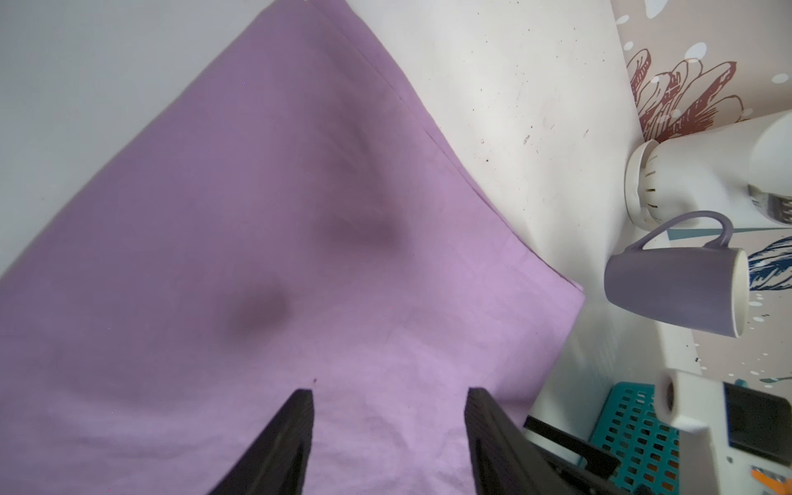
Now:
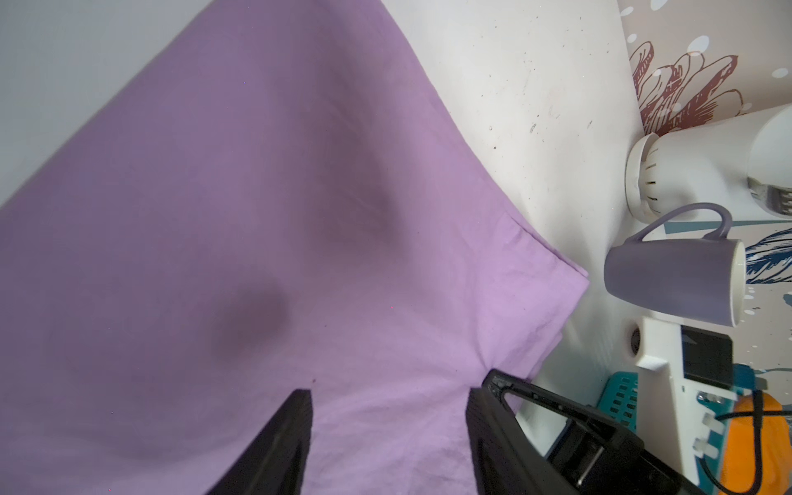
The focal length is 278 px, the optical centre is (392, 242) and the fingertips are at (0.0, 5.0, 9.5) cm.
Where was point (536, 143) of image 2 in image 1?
[530, 154]
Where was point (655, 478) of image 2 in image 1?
out of view
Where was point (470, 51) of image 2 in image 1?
[460, 66]
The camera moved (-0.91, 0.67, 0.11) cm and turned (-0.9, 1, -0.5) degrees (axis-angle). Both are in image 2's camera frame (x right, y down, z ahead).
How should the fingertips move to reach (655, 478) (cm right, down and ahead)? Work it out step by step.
Same point in image 1: out of view, so can't triangulate
Depth by eye ≈ 15.3 cm
Right of the camera ≈ 14.6 cm
Down from the camera ≈ 12.2 cm
From the fingertips = (right, down, depth) − fingertips = (14.6, 12.2, 15.3) − (0.0, 5.0, 9.5) = (14.6, 7.2, 5.8) cm
Between the fingers? no
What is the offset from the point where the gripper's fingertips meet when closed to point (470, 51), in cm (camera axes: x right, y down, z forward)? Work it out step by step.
Same point in image 1: (460, 66)
Lens distortion: small
Corrected for the turn = (460, 66) rotated by (0.9, -1, 0.5) degrees = (457, 61)
Disparity in x = 457 − 470 = -13 px
Pixels from centre = 457 − 392 = 65 px
Depth = (focal length × move right − pixels from centre × move ahead) ÷ disparity = (278 × (-0.91) − 65 × 0.11) ÷ (-13) = (-252.98 − 7.15) ÷ (-13) = -260.13 ÷ (-13) = 20.0 cm
Right of the camera ≈ 5.6 cm
Down from the camera ≈ -12.9 cm
From the fingertips = (right, down, depth) − fingertips = (5.6, -12.9, 20.0) − (0.0, 5.0, 9.5) = (5.6, -17.9, 10.5) cm
Between the fingers? no
